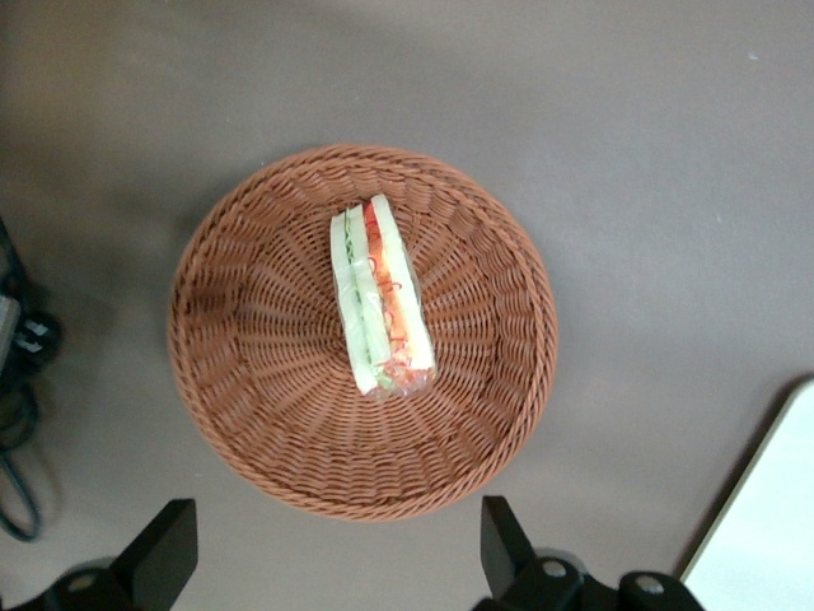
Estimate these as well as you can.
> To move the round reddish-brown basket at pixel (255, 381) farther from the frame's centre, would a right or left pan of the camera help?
right
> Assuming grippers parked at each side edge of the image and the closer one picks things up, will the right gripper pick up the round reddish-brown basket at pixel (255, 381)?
no
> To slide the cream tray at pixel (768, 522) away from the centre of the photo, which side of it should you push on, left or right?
left
